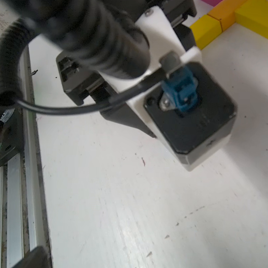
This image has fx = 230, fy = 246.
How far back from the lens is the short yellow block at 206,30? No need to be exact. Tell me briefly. Around 0.25 m.
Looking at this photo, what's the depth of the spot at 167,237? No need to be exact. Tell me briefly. It's roughly 0.18 m from the lens.
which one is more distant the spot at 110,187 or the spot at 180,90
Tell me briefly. That would be the spot at 110,187.
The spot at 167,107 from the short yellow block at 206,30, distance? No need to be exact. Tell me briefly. 0.19 m
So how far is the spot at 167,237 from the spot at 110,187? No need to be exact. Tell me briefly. Straight line: 0.08 m.
